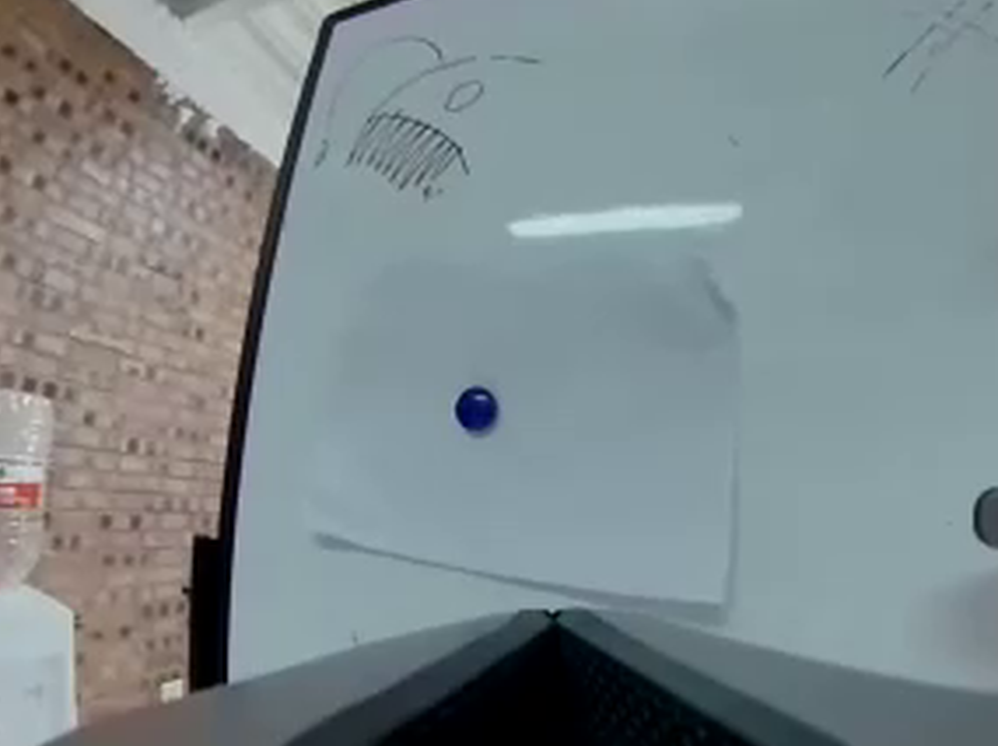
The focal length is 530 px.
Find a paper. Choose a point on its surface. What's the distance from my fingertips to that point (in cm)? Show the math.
Where the fingertips would meet: pixel (562, 579), depth ≈ 11.0 cm
Paper: pixel (600, 481), depth ≈ 31.1 cm
Ahead = object depth - fingertip depth = 31.1 - 11.0 = 20.1 cm
Right of the fingertips ≈ 3.7 cm
Down from the fingertips ≈ 3.4 cm
Distance = √(ahead² + right² + down²) = √(20.1² + 3.7² + 3.4²) = 20.7 cm
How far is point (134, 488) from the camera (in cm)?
138.4
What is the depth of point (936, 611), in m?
0.231
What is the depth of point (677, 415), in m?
0.306
